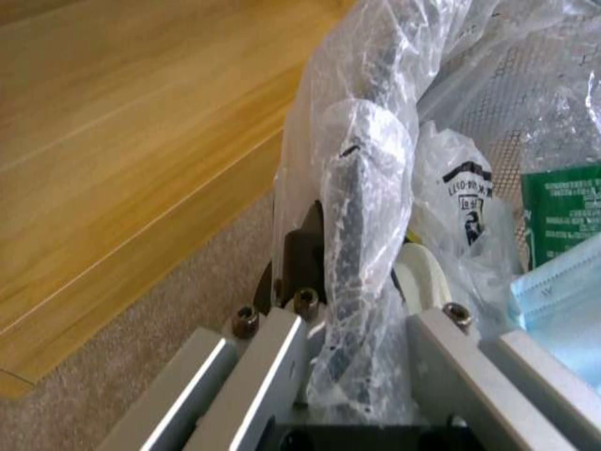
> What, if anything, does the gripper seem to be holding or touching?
Its fingers are around the plastic-covered rim of the bin, though it's hard to tell whether they are gripping it firmly.
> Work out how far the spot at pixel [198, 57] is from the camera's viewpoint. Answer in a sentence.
It's roughly 16.6 inches from the lens.
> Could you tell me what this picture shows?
A close-up from above of metal gripper fingers at a mesh bin lined with a clear plastic bag, with a light blue face mask, a green packet and other rubbish inside, next to a wooden surface and a brownish carpet.
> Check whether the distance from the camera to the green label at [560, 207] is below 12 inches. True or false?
true
